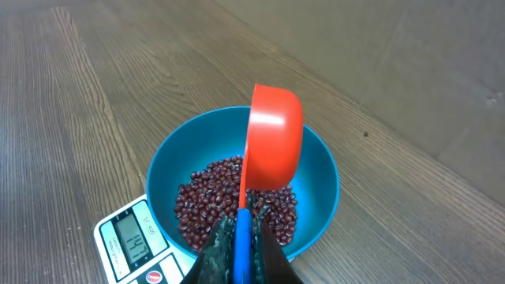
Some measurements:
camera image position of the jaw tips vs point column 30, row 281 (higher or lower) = higher
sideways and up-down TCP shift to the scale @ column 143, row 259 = 0.108 m left, 0.143 m down
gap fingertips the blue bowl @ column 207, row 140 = 0.208 m
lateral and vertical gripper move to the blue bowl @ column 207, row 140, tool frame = 0.050 m left, 0.051 m down
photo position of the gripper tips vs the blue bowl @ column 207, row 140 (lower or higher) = lower
